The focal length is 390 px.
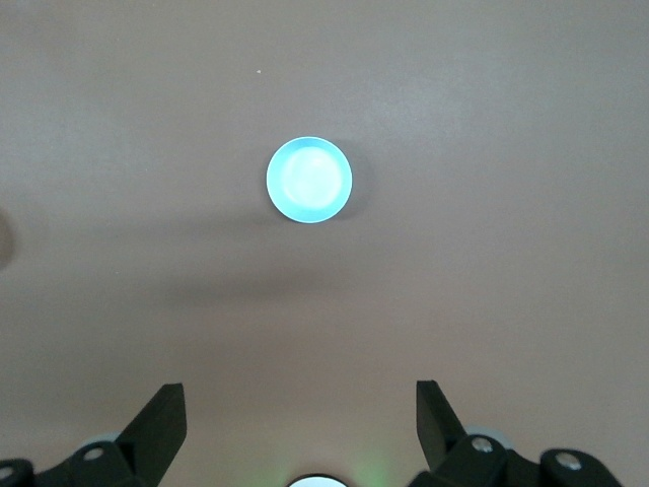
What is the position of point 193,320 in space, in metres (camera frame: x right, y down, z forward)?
(-0.223, 0.125, 0.652)

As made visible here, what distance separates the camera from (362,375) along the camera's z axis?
0.661 meters

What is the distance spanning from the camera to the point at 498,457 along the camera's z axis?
0.099m

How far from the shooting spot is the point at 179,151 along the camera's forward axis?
23.20 inches

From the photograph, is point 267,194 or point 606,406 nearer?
point 267,194

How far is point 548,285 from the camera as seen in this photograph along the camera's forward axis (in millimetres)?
609

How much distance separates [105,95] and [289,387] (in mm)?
542

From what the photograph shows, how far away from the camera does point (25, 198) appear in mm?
615

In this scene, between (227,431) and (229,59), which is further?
(227,431)

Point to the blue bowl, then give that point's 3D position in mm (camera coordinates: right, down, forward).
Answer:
(309,179), at (-26, -99, 591)

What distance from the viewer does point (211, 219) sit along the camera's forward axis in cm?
61.2

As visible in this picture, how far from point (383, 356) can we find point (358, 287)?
0.128m

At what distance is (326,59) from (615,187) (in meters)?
0.459

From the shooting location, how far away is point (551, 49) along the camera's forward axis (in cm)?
53.0

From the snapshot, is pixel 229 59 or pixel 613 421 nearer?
pixel 229 59

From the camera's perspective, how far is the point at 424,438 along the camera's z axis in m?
0.137

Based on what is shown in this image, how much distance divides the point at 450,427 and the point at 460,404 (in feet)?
2.033

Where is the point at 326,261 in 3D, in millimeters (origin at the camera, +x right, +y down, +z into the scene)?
(-2, 25, 619)
